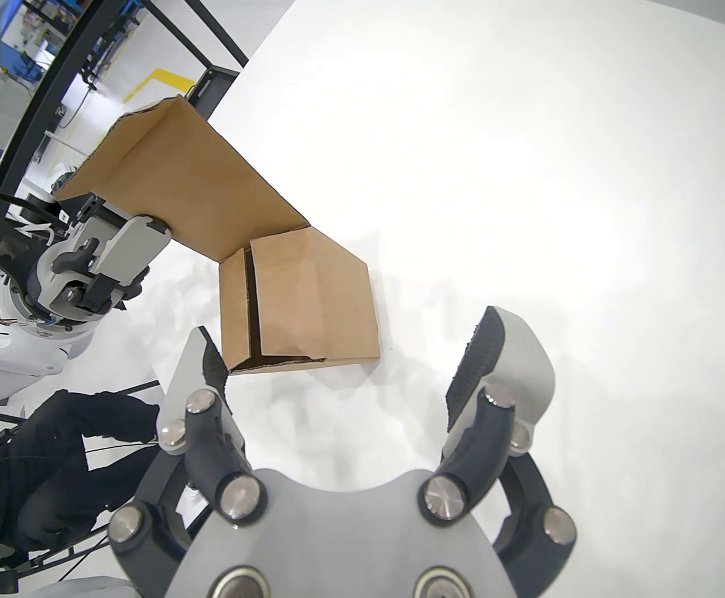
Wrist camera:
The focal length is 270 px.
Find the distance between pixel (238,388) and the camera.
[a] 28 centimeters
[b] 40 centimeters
[a]
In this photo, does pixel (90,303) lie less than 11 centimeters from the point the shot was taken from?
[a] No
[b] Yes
[a]
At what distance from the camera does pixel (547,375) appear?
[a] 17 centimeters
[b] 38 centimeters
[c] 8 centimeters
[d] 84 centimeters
[c]
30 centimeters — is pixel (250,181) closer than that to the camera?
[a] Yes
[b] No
[a]
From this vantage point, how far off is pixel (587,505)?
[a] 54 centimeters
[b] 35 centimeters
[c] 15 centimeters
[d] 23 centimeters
[c]
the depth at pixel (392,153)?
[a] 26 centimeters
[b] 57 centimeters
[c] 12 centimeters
[a]
